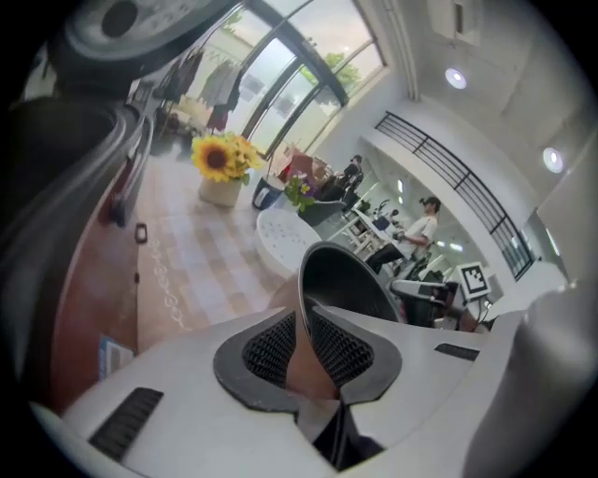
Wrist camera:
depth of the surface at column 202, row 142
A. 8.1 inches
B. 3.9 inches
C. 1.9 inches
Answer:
A.
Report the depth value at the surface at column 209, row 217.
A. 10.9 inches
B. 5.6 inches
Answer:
A.
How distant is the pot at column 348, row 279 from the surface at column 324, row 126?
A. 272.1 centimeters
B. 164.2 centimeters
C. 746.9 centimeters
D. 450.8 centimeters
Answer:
D.
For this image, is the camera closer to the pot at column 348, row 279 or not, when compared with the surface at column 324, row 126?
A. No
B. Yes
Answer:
B.
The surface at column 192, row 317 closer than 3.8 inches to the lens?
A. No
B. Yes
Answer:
A.
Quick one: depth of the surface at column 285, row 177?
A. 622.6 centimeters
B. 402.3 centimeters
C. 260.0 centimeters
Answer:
C.
